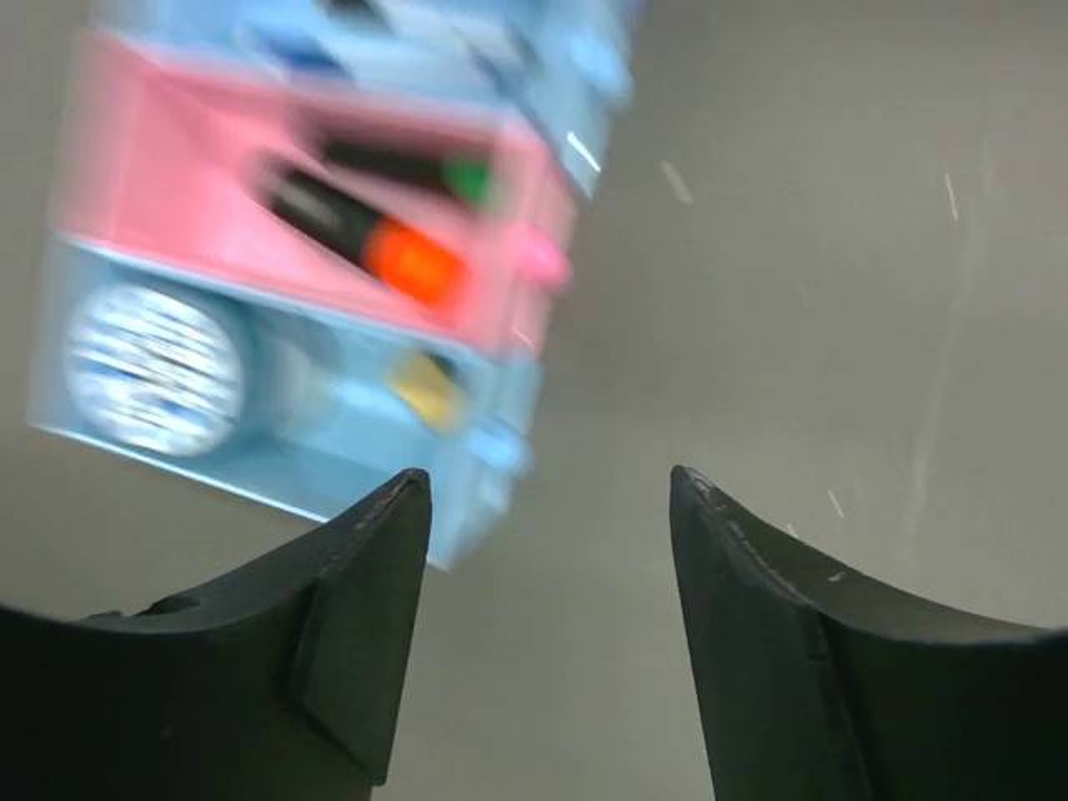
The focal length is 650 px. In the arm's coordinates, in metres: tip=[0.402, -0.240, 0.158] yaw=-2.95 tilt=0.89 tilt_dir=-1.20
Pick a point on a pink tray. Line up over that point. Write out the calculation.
Pink tray: at (169, 134)
Going straight down, the gripper lands at: (622, 444)
Error right in the image ≈ -0.180 m
Error up in the image ≈ 0.132 m
Image right, in the arm's axes = (cos(yaw), sin(yaw)) = (cos(-2.95), sin(-2.95)) = (-0.982, -0.190)
Image up, in the arm's axes = (-sin(yaw), cos(yaw)) = (0.190, -0.982)
Move = error right × image right + error up × image up = -0.180 × (-0.982, -0.190) + 0.132 × (0.190, -0.982) = (0.202, -0.095) m
Target = tip + move = (0.402, -0.240) + (0.202, -0.095) = (0.604, -0.335) m
Length of the move = √(0.202² + (-0.095)²) = 0.223 m
Lined up before the move (within 0.02 m)? 0.223 ≥ 0.02, so no
